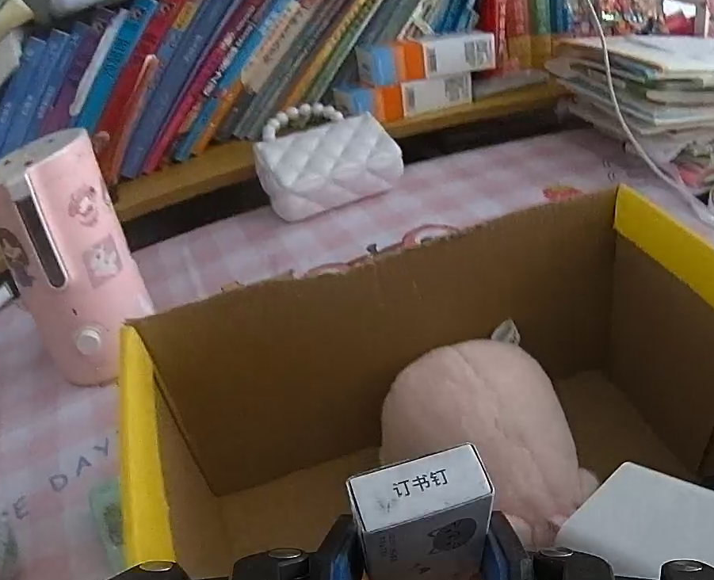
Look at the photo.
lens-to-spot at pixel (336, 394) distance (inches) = 11.1
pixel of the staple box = (419, 518)
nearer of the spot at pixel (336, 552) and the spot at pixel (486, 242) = spot at pixel (336, 552)
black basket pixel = not in this picture
